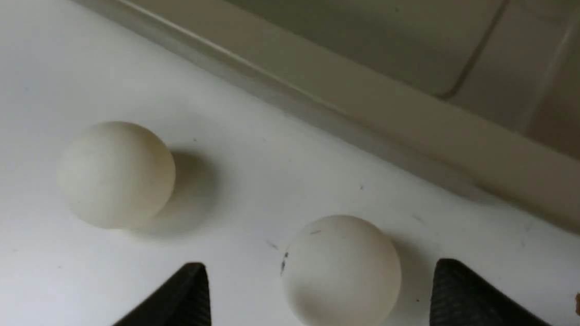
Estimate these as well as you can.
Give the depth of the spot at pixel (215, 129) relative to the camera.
20.5 cm.
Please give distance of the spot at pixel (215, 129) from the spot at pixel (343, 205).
6.5 cm.
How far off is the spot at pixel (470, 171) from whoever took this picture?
9.9 cm.
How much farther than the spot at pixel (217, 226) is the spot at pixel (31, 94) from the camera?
2.9 cm.
